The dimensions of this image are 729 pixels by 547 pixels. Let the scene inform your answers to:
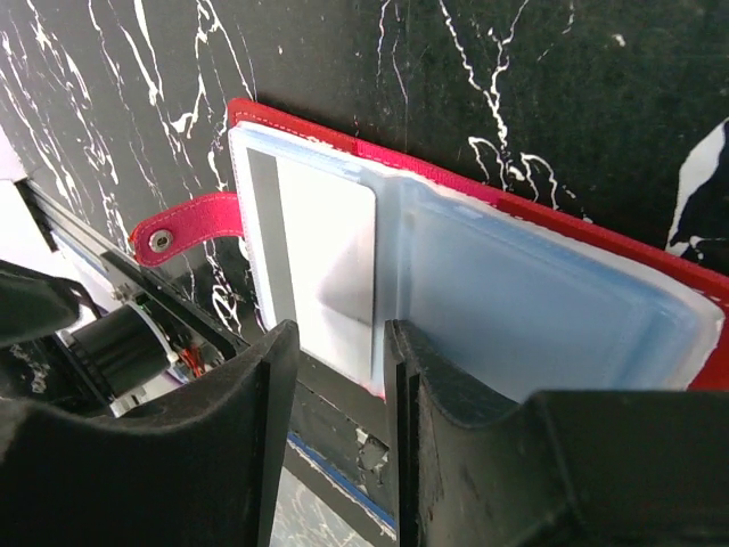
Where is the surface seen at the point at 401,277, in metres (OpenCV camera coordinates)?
(0.010, 0.000, 0.130)

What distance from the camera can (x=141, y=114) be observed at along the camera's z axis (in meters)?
0.215

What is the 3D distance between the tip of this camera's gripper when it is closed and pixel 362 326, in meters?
0.009

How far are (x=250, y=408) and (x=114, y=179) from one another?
0.265 meters

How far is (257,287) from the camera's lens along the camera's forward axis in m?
0.184

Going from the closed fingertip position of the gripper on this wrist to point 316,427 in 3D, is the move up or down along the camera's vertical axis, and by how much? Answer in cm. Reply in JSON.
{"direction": "down", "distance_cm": 7.2}

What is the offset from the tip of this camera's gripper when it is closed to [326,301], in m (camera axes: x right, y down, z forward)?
(-0.006, -0.008, 0.011)

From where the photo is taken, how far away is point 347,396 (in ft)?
0.691

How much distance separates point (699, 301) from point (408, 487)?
6.6cm

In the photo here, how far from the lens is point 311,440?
28.1 cm

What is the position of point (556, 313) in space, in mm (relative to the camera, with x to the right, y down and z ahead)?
(42, 8, 98)

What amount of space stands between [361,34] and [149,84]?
0.426 ft

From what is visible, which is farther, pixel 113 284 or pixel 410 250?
pixel 113 284

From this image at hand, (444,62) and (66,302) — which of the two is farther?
(66,302)

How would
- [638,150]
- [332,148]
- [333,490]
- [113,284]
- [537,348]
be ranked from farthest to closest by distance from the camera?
1. [113,284]
2. [333,490]
3. [332,148]
4. [537,348]
5. [638,150]

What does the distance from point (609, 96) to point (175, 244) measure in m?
0.157

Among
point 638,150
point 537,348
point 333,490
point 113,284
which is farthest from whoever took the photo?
point 113,284

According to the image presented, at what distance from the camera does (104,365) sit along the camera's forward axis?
0.311 m

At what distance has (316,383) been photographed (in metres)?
0.229

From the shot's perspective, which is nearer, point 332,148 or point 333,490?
point 332,148

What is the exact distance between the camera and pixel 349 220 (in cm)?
13.1

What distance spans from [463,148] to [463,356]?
56 millimetres

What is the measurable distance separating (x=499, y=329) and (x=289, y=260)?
0.264ft

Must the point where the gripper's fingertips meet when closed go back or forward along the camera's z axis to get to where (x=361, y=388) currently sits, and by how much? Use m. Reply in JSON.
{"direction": "forward", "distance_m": 0.047}

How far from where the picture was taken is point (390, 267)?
0.131 metres

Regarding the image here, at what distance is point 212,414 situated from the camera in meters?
0.070

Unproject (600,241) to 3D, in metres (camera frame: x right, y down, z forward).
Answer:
(0.047, -0.007, 0.089)
